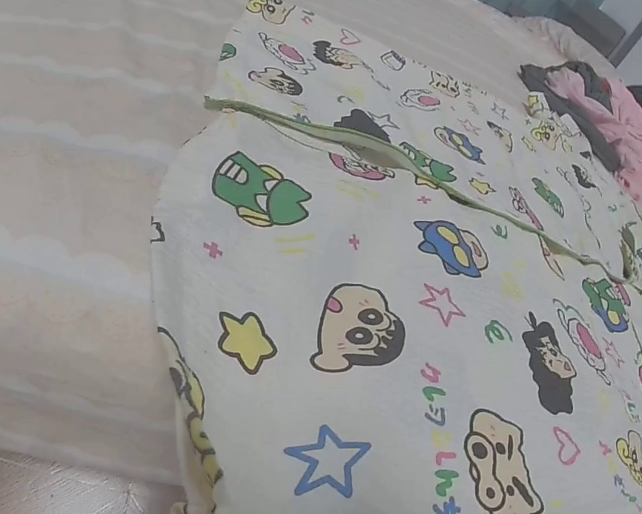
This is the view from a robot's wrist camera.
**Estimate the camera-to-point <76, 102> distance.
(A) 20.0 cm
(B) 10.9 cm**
A

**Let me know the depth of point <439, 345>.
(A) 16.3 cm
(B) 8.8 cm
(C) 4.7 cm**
A

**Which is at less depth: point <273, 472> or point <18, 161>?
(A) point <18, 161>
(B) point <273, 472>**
B

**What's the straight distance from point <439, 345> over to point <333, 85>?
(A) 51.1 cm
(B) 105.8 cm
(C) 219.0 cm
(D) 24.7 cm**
D

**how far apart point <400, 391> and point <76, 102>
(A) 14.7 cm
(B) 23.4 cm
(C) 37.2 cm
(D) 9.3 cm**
B

